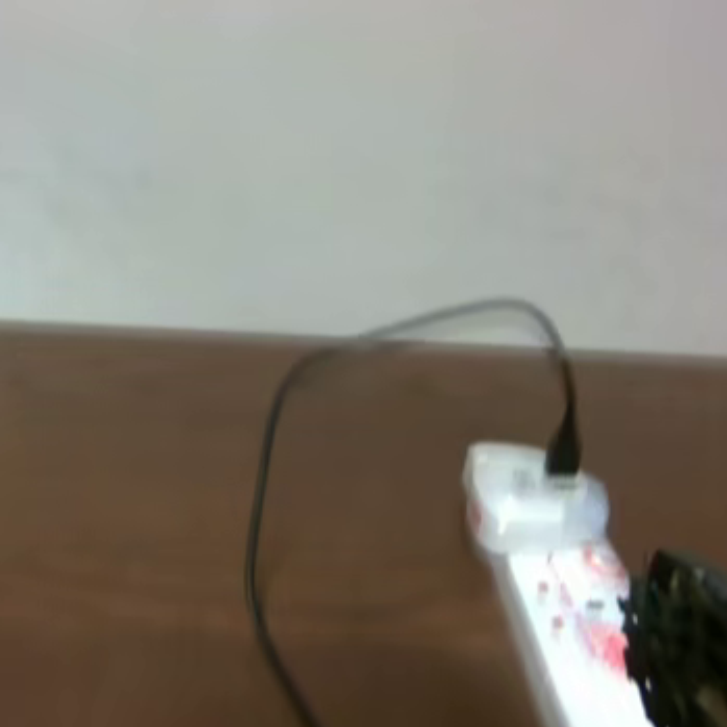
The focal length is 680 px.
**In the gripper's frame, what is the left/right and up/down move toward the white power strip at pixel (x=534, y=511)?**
right by 12.7 centimeters, down by 14.0 centimeters

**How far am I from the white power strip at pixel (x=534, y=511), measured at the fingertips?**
28.7 centimeters

